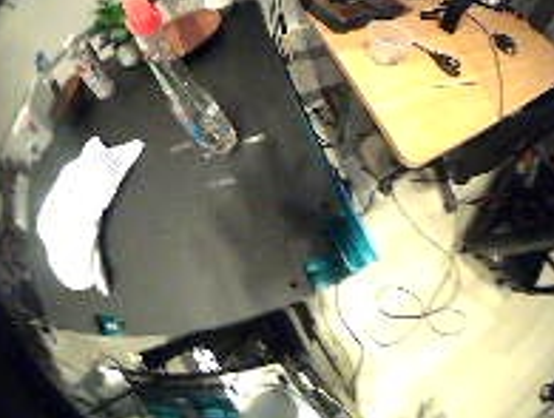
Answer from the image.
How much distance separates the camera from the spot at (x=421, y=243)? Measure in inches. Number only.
39.2

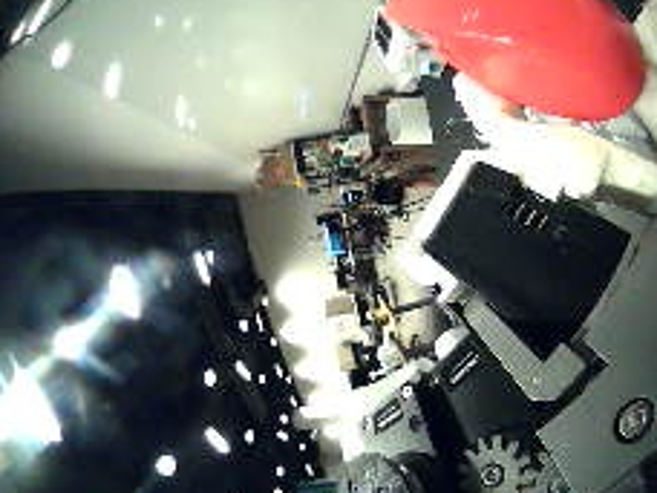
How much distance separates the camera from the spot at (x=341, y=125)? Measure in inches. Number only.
77.8

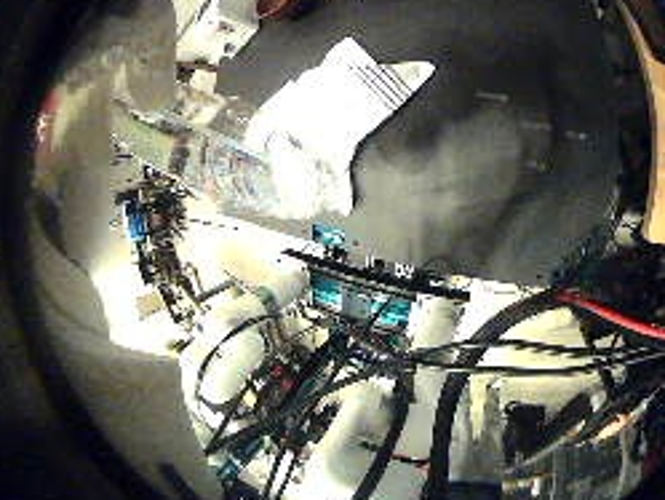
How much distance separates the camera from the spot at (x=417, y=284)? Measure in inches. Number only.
19.5

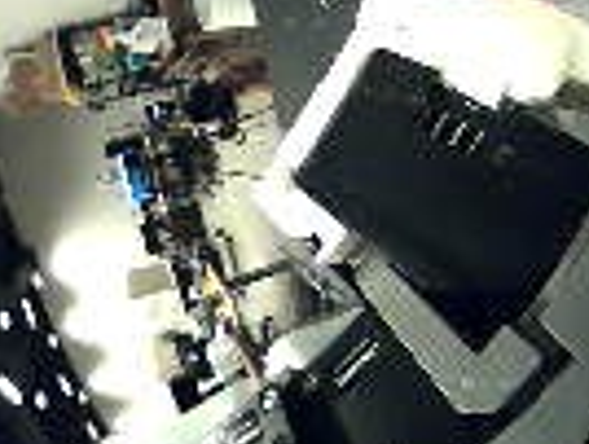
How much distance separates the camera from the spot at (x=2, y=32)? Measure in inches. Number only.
51.1

